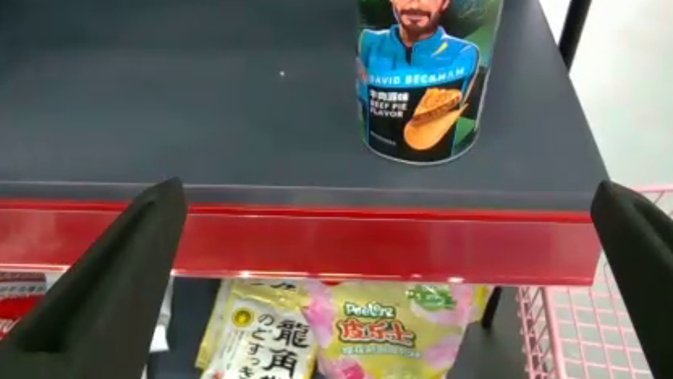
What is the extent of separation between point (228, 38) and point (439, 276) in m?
0.228

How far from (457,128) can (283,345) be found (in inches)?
17.59

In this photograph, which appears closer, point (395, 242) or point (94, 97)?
point (395, 242)

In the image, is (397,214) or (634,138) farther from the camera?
(634,138)

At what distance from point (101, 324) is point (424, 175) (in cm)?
20.4

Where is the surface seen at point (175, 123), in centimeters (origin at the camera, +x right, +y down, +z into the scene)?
(-9.2, -3.8, 31.6)

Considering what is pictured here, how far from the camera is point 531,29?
1.185 feet

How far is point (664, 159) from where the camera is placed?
1.650 m

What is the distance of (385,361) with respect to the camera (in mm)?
547

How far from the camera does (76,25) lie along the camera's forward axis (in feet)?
1.368

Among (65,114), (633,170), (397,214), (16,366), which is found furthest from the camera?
(633,170)

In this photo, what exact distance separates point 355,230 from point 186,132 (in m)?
0.117

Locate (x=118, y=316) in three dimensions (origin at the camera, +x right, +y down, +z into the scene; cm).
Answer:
(-3.7, 2.2, 9.2)

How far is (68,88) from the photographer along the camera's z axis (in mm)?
353

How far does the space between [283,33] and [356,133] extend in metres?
0.130

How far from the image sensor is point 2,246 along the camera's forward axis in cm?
28.6

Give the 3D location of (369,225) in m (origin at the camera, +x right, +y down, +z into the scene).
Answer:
(0.016, 0.018, 0.263)

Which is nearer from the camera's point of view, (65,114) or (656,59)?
(65,114)

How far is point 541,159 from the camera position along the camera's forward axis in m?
0.274

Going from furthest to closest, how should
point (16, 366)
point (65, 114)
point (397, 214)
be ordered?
point (65, 114) > point (397, 214) > point (16, 366)

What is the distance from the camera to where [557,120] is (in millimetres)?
296

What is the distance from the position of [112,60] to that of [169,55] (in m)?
0.038

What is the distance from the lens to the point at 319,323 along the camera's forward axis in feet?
1.784
